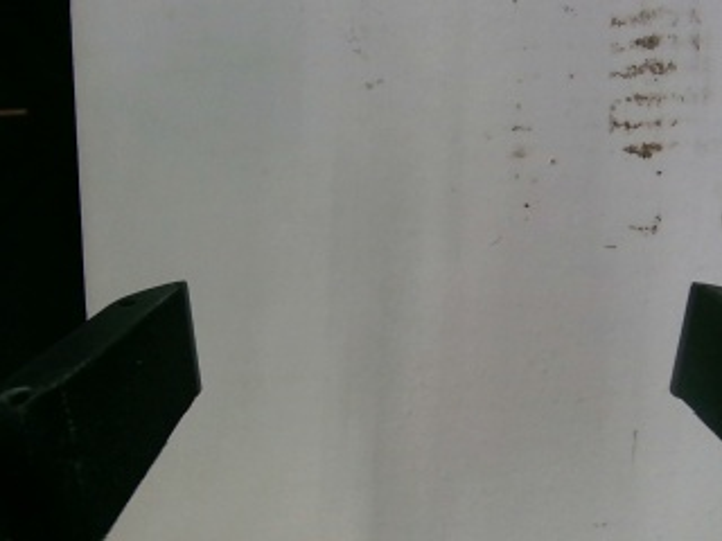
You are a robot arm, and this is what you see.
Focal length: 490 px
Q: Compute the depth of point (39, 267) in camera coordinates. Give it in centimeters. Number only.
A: 27.7
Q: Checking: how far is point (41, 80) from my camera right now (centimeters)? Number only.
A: 28.8
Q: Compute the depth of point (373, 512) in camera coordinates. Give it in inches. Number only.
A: 8.5
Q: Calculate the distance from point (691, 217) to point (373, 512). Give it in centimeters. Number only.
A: 18.9
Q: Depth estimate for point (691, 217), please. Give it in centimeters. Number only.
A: 20.4
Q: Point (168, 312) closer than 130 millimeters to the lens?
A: Yes
